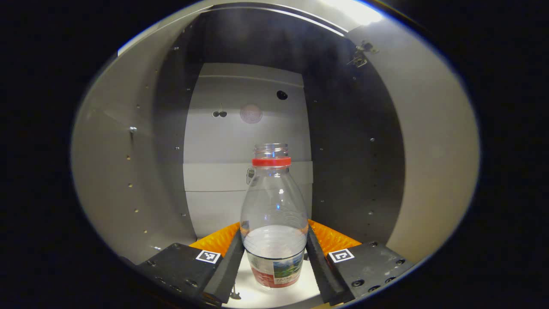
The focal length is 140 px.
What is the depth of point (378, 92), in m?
0.17
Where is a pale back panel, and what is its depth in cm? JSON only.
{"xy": [244, 137], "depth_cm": 34.0}
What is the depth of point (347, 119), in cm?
25.9
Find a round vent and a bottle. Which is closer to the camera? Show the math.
Round vent: pixel (251, 113), depth ≈ 35.2 cm
Bottle: pixel (274, 223), depth ≈ 9.2 cm
Comparison: 9.2 < 35.2
Answer: bottle
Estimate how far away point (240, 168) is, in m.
0.32
